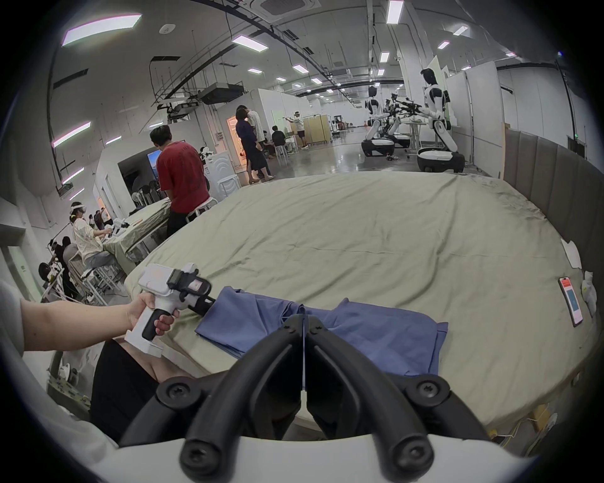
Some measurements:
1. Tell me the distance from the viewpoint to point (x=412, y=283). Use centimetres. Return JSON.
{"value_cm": 31.6}
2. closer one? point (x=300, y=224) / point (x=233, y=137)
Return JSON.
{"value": "point (x=300, y=224)"}
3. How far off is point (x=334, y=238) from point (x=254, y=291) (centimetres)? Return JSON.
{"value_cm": 26.3}
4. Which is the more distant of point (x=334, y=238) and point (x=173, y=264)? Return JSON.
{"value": "point (x=173, y=264)"}
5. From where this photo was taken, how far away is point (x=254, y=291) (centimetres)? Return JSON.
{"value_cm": 40.0}
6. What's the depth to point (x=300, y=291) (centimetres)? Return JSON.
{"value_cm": 37.3}
